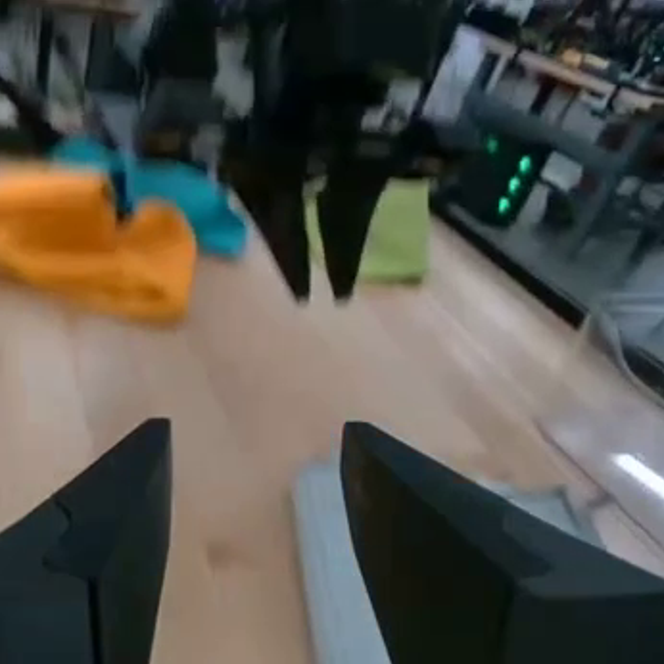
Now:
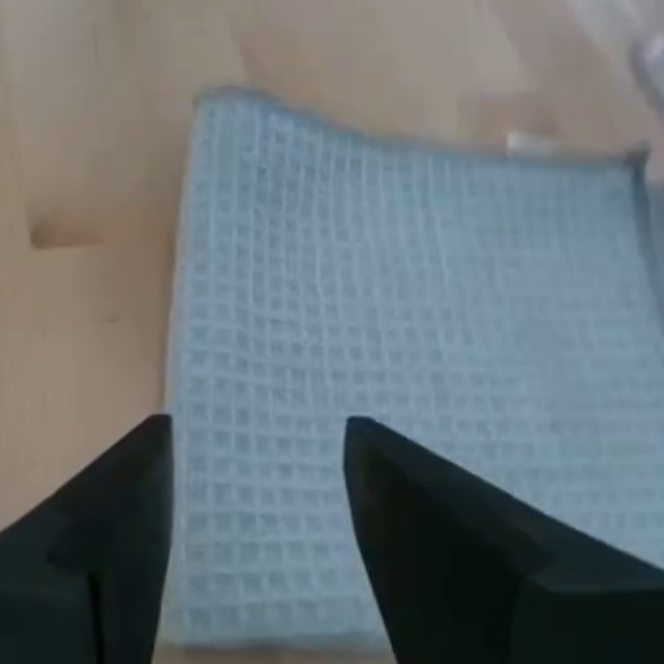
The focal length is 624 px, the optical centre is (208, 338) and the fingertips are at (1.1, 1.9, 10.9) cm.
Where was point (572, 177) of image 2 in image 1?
[527, 501]
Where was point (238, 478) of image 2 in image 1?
out of view
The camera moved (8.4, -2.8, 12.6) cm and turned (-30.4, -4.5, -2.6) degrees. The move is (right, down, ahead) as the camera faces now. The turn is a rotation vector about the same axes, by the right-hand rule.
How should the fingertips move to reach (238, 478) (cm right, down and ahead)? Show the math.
Match in image 1: out of view, so can't triangulate
Estimated depth ≈ 18.0 cm
Right of the camera = (x - centre x) × depth / focal length = (238 - 208) × 18.0 / 624 = 0.9 cm
Down from the camera = (y - centre y) × depth / focal length = (478 - 338) × 18.0 / 624 = 4.0 cm
Offset = (right, down, depth) - fingertips = (0.9, 4.0, 18.0) - (1.1, 1.9, 10.9) = (-0.2, 2.1, 7.1) cm
Would the fingertips close on that exact spot? no
